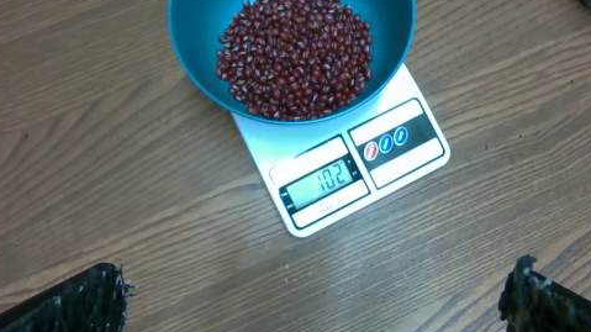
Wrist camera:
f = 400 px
(1) Camera distance of pixel (101, 200) in m? Tell me briefly.
Solution: Around 0.355 meters.
(2) From where this photo was taken, how far away is pixel (304, 40) in m? Tell me briefly.
Solution: It's about 0.318 meters away.
(3) What distance separates pixel (413, 149) from the camera in m? Tell me briefly.
Solution: The camera is 0.334 meters from pixel (413, 149).
(4) Distance from camera to pixel (31, 232): does it exceed 0.2 meters? Yes or no?
Solution: yes
(5) How far are pixel (101, 200) and pixel (413, 149) from each other in m? Tell me briefly.
Solution: It comes to 0.270 meters.
(6) What's the depth to pixel (212, 211) in m? Tell me briefly.
Solution: It's about 0.349 meters away.
(7) what is distance of pixel (183, 159) to the camera
Answer in m. Tell me briefly.
Solution: I'd estimate 0.358 meters.
